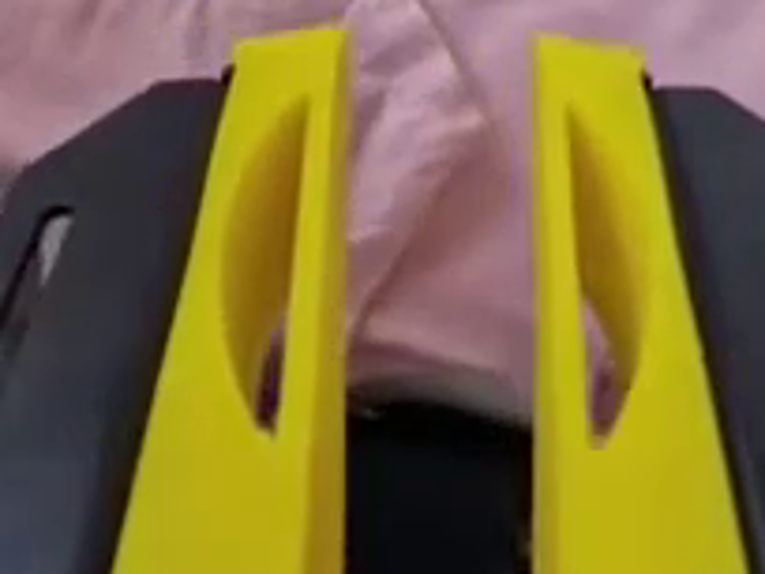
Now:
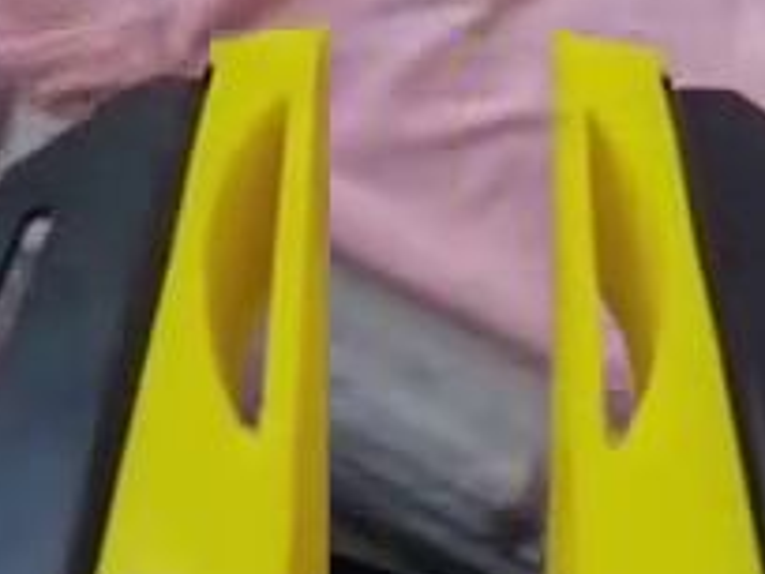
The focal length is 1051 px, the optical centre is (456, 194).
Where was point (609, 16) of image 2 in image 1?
out of view
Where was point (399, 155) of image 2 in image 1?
out of view
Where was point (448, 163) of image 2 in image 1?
out of view
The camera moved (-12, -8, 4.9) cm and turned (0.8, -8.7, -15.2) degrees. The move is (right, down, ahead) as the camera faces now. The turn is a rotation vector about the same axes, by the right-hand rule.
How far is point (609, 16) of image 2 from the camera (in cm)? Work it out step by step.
In image 1: out of view, so can't triangulate
Depth by eye: about 27.6 cm
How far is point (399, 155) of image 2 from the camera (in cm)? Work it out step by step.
In image 1: out of view, so can't triangulate
Depth by eye: about 26.1 cm
